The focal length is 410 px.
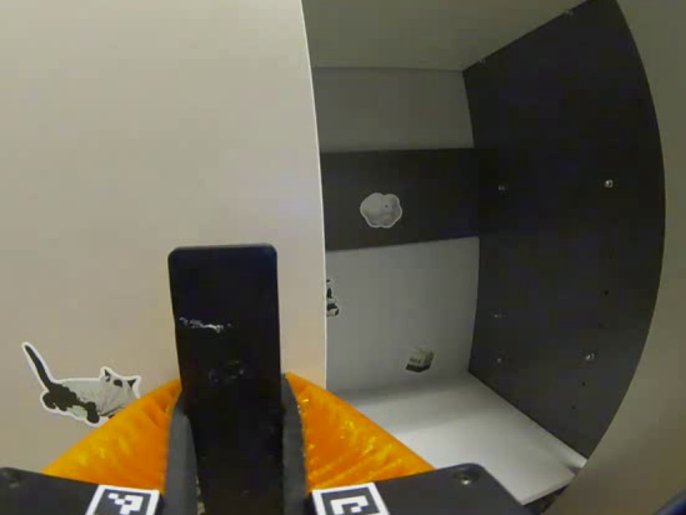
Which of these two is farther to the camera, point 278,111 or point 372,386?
point 372,386

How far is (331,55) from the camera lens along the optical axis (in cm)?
38.7

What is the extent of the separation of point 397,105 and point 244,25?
1.199ft

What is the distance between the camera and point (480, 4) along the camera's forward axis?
0.263 meters

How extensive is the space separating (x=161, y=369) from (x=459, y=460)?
0.344 metres

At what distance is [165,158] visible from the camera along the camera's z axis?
0.427 ft

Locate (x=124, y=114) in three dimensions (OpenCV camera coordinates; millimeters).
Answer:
(-80, -60, 123)

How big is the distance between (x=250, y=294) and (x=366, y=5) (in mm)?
289

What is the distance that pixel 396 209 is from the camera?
48.3 centimetres

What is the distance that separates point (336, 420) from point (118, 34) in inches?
6.98

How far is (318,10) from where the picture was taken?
26.6 centimetres

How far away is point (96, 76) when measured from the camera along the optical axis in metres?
0.117

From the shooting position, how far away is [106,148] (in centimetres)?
12.4

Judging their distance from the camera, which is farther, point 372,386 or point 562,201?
point 372,386

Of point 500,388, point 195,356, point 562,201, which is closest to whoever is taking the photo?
point 195,356

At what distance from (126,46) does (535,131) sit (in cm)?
38.6

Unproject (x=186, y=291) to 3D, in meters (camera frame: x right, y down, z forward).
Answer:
(-0.042, 0.011, 0.103)

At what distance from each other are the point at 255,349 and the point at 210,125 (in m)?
0.091

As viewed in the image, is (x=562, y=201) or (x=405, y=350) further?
(x=405, y=350)

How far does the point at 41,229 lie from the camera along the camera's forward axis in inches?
4.85

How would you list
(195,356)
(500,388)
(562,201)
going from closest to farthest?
(195,356), (562,201), (500,388)

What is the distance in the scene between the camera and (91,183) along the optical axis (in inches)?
4.92

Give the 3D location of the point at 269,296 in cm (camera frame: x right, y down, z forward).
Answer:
(-2.0, 1.2, 10.8)
